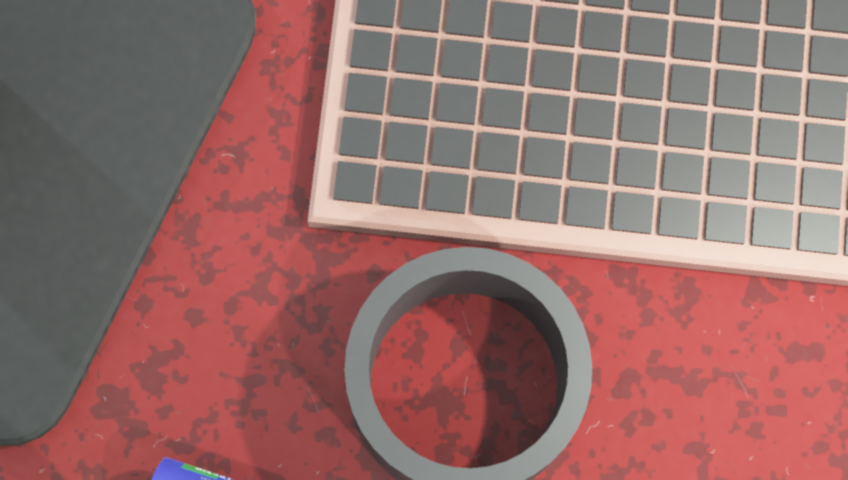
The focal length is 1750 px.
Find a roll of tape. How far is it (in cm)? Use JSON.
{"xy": [487, 282], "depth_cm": 69.1}
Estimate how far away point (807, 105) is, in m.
0.723
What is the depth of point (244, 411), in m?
0.708
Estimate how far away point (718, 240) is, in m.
0.708
